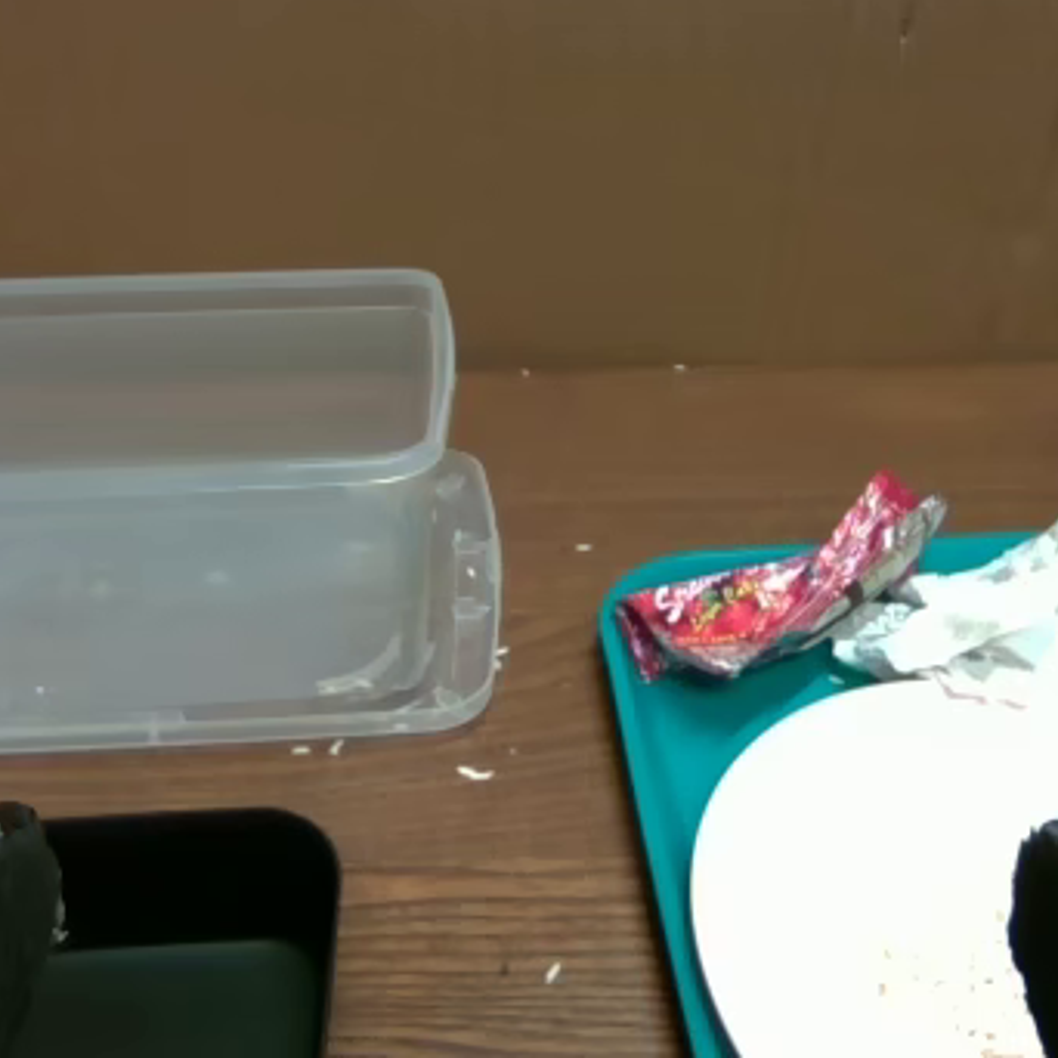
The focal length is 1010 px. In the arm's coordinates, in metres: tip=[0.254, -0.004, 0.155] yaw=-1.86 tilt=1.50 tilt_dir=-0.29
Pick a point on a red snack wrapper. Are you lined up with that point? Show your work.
Red snack wrapper: pixel (784, 601)
Where the gripper would land if lowered vertically: below the picture
Offset right in the picture: about 0.093 m
Offset up in the picture: about 0.232 m
Picture right, in the arm's axes = (cos(yaw), sin(yaw)) = (cos(-1.86), sin(-1.86)) = (-0.285, -0.958)
Picture up, in the arm's axes = (-sin(yaw), cos(yaw)) = (0.958, -0.285)
Move = offset right * picture right + offset up * picture up = 0.093 * (-0.285, -0.958) + 0.232 * (0.958, -0.285) = (0.196, -0.155) m
Goal = tip + move = (0.254, -0.004) + (0.196, -0.155) = (0.450, -0.159) m
Length of the move = sqrt(0.196^2 + (-0.155)^2) = 0.250 m
Lined up (within 0.02 m)? 0.250 >= 0.02, so no
